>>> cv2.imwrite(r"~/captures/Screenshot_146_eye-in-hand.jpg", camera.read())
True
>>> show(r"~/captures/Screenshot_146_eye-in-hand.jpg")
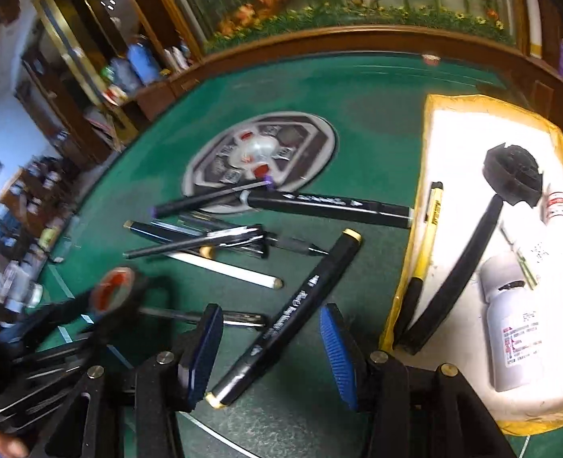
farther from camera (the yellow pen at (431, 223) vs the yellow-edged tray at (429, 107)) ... The yellow-edged tray.
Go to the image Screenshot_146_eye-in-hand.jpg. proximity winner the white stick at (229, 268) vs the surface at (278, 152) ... The white stick at (229, 268).
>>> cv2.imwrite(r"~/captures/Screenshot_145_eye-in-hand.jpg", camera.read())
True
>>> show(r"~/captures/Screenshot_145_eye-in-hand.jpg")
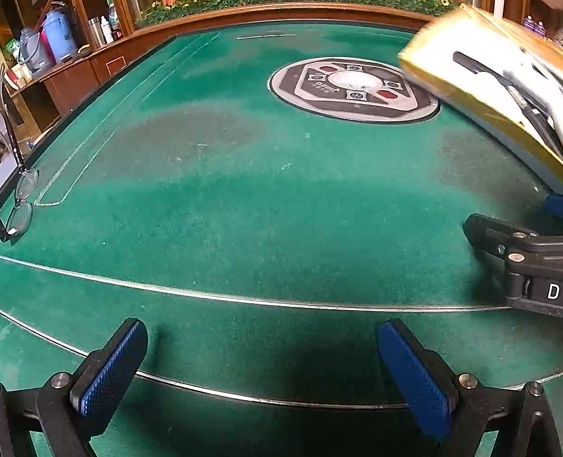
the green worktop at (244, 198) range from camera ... 17.4 cm.
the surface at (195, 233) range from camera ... 15.8 cm.
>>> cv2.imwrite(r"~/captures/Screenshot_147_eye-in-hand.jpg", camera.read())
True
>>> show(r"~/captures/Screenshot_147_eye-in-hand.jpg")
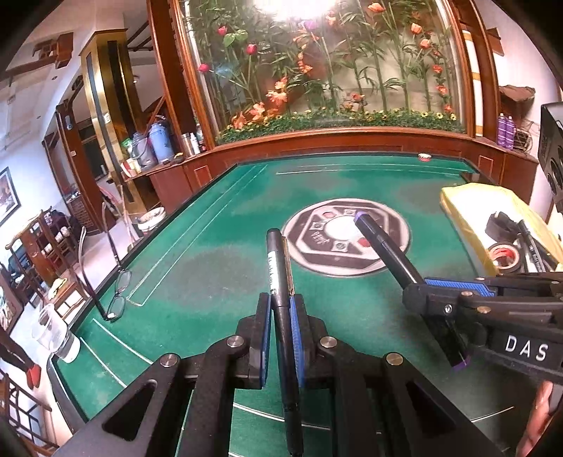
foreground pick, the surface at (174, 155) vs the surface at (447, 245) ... The surface at (447, 245).
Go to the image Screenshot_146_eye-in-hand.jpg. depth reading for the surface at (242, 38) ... 106.4 cm.
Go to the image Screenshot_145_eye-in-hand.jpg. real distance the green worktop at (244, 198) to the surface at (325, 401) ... 12.4 cm.
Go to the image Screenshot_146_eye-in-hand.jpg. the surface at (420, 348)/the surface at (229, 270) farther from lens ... The surface at (229, 270).
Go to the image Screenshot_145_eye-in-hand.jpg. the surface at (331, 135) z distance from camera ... 21.2 cm.
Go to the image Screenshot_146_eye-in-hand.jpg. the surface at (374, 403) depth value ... 5.8 cm.
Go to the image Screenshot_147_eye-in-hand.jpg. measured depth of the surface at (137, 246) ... 39.0 cm.
